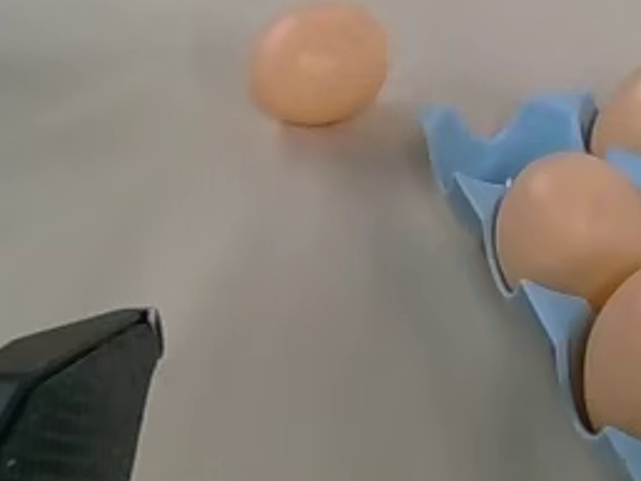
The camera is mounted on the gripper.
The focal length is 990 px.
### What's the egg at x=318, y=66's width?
4.4 cm

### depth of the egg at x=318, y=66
31.5 cm

